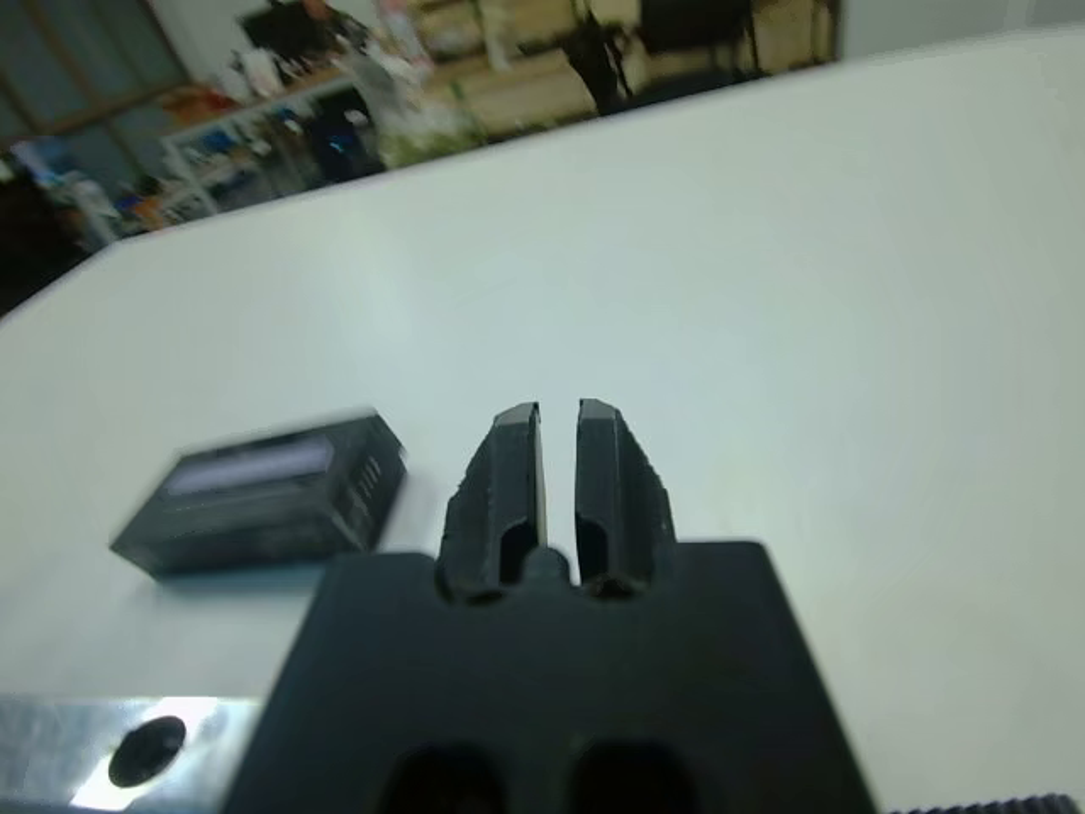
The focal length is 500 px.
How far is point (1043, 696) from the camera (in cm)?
11.9
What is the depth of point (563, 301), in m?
0.312
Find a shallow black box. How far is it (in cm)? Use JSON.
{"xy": [311, 492], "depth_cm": 18.9}
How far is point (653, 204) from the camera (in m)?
0.386
